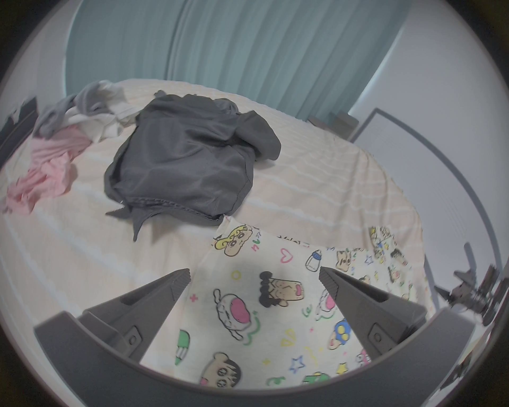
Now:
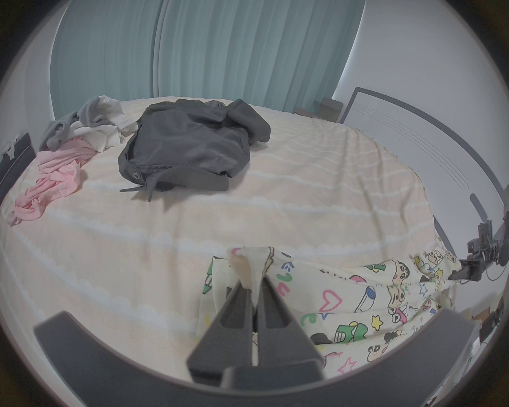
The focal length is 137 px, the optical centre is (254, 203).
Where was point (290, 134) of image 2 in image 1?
[300, 149]
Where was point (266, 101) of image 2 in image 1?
[281, 104]
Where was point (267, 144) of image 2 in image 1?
[274, 162]
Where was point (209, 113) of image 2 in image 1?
[214, 129]
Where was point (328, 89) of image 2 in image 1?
[346, 104]
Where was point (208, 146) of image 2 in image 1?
[205, 182]
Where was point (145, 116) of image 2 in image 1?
[145, 113]
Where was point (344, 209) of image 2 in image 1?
[339, 254]
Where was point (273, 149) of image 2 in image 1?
[279, 169]
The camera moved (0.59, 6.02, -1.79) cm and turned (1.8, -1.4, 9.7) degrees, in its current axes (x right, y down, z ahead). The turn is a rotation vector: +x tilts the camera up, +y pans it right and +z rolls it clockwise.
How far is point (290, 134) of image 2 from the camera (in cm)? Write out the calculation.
Same point in image 1: (300, 149)
Lens distortion: too large to triangulate
Estimated depth ≈ 50.1 cm
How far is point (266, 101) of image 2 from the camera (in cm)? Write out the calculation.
Same point in image 1: (281, 104)
Lens distortion: too large to triangulate
Estimated depth ≈ 113.0 cm
